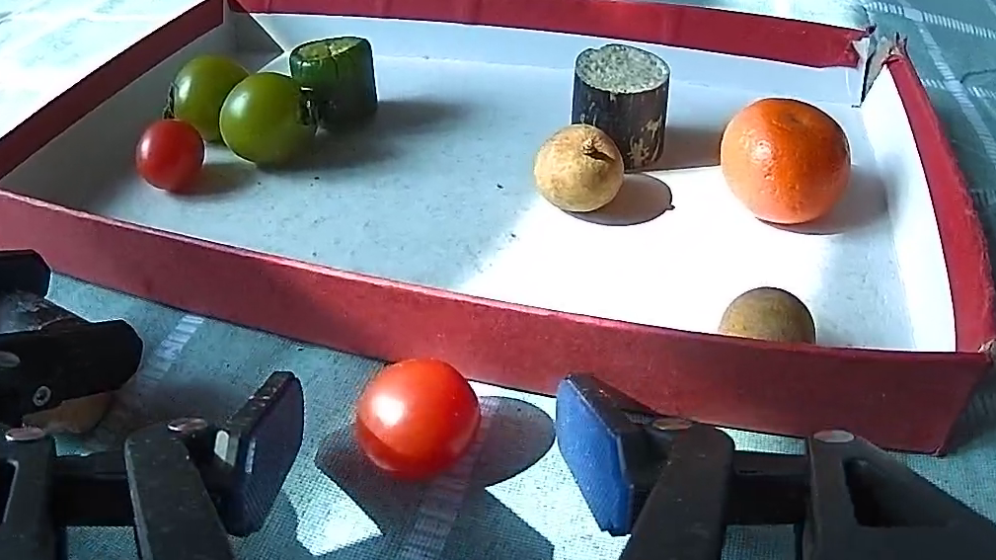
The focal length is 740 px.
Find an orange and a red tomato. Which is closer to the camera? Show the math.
Orange: at (785, 159), depth ≈ 20.7 cm
Red tomato: at (419, 414), depth ≈ 15.3 cm
Comparison: 15.3 < 20.7
Closer to the camera: red tomato
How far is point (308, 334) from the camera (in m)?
0.189
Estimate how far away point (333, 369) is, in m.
0.188
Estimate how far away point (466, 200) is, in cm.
24.7
